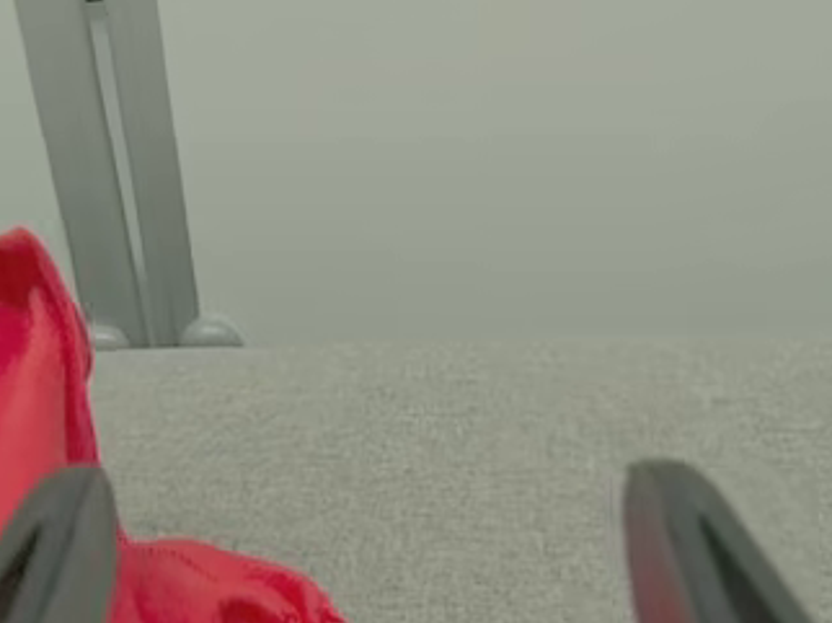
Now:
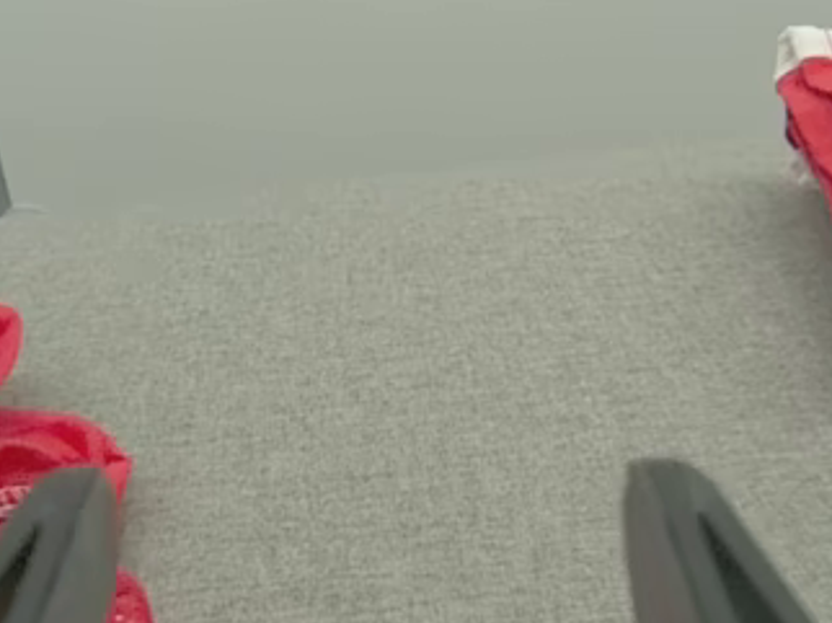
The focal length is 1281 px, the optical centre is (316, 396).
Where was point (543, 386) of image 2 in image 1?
hidden
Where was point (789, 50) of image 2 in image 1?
out of view
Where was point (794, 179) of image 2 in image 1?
out of view
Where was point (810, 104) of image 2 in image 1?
out of view
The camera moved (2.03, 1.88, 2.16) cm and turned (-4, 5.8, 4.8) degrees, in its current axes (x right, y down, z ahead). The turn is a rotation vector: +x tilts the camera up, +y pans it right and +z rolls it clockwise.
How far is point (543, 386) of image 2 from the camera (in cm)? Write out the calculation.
Match in image 1: hidden, so can't triangulate
Depth by eye ≈ 30.9 cm
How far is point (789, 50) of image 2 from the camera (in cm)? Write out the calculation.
Match in image 1: out of view, so can't triangulate
Depth by eye ≈ 37.9 cm
